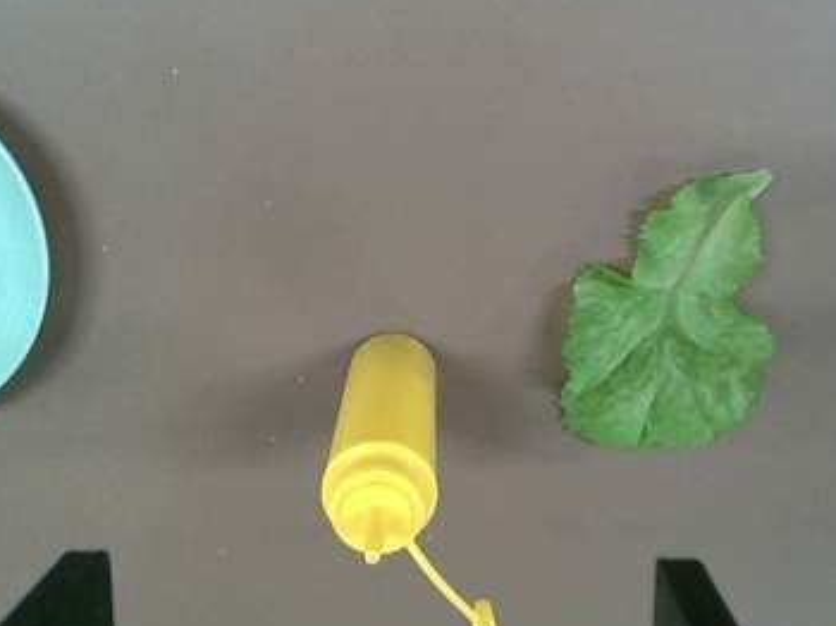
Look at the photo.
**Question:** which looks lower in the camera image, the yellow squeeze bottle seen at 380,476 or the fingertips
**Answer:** The fingertips are lower in the camera image.

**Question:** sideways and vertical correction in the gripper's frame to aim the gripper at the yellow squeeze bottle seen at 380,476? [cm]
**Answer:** It's 1.6 centimetres left and 5.6 centimetres down in the gripper's frame.

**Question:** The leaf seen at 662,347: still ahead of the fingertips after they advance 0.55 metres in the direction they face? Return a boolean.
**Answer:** false

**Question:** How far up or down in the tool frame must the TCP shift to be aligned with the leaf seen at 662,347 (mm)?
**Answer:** The TCP, moving up or down in the tool frame to center on the leaf seen at 662,347, needs to go 36 millimetres down.

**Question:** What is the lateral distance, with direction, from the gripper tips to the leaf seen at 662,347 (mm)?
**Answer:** About 127 millimetres right.

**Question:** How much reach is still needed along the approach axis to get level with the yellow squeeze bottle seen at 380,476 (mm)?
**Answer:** 198 millimetres along the approach axis.

